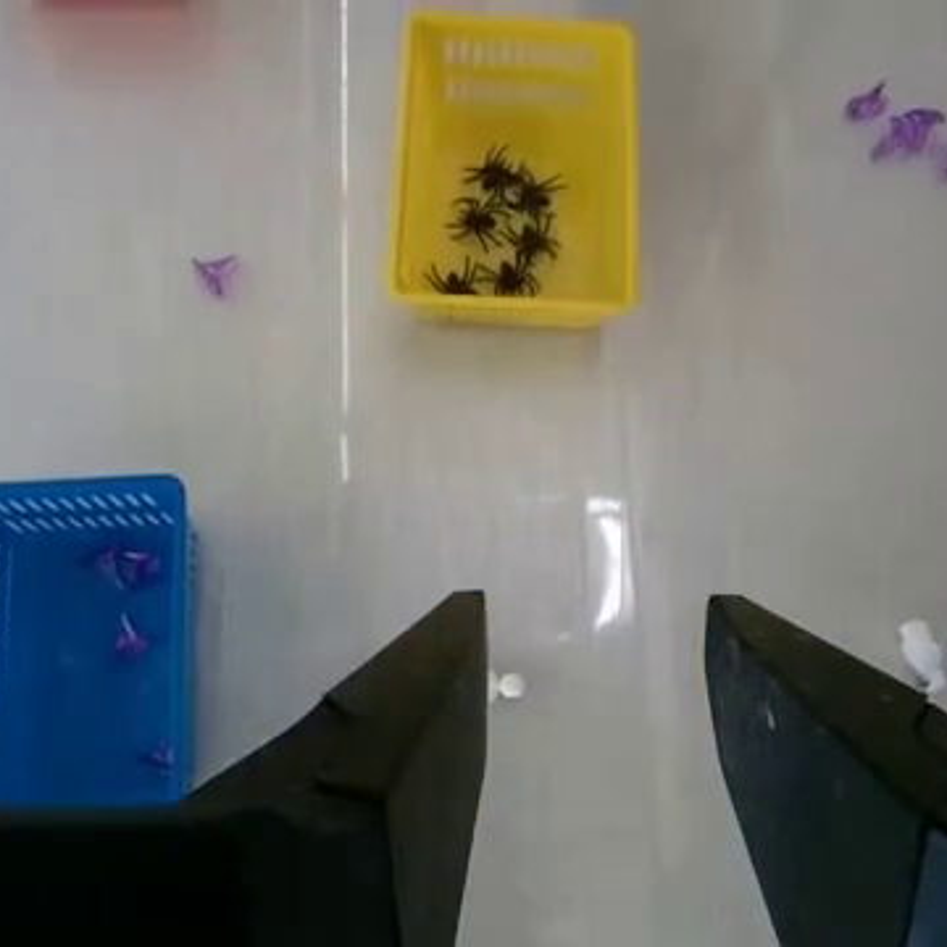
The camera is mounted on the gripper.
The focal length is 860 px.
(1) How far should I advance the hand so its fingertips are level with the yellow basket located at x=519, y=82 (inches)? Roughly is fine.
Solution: 16 in
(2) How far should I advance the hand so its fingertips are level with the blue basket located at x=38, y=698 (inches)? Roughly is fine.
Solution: 9 in
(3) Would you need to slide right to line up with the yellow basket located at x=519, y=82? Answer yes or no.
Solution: No
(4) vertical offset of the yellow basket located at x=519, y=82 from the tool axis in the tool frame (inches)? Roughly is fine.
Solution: 4 in up
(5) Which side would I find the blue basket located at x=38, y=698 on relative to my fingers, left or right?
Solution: Left
